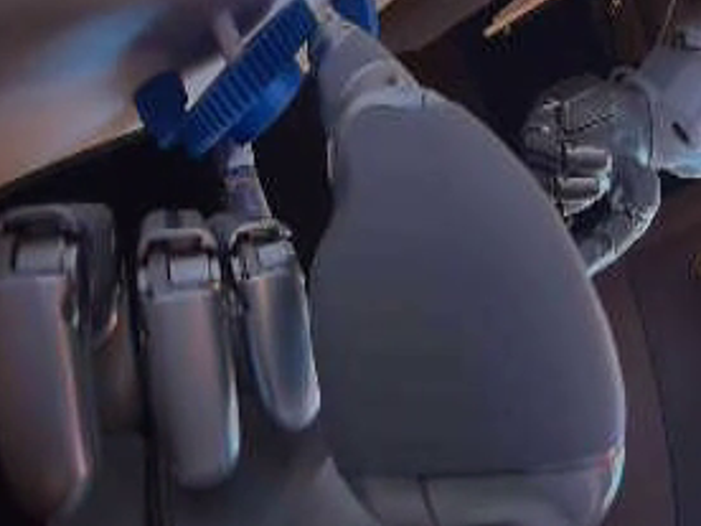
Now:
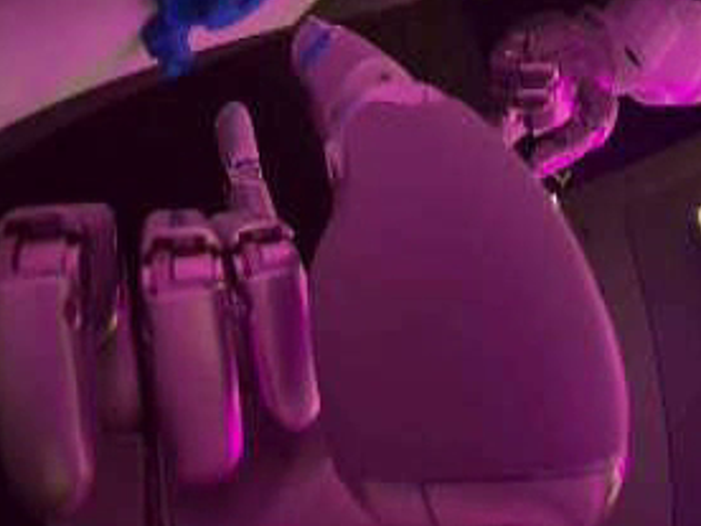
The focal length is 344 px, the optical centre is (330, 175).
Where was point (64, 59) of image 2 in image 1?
[46, 127]
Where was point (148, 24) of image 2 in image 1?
[140, 88]
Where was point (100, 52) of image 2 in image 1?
[86, 117]
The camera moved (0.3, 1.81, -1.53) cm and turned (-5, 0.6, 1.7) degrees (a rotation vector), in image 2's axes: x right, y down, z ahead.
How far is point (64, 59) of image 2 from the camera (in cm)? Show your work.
In image 1: (46, 127)
Lens distortion: too large to triangulate
Estimated depth ≈ 11.1 cm
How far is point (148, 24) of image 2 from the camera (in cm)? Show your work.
In image 1: (140, 88)
Lens distortion: too large to triangulate
Estimated depth ≈ 13.6 cm
